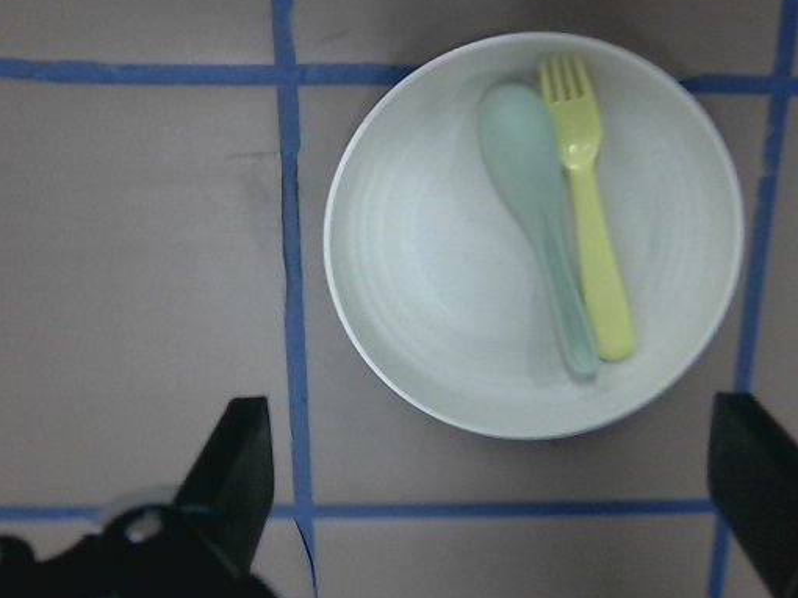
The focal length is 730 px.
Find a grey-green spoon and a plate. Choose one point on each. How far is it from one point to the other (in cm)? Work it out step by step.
Grey-green spoon: at (520, 146), depth ≈ 34.7 cm
Plate: at (432, 271), depth ≈ 36.9 cm
Gap across the image ≈ 7.3 cm
Depth gap = 36.9 - 34.7 = 2.2 cm
Distance = sqrt(gap across the image^2 + depth gap^2) = sqrt(7.3^2 + 2.2^2) = 7.6 cm
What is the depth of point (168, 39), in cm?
33.1
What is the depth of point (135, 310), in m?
0.366
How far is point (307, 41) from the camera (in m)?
0.335
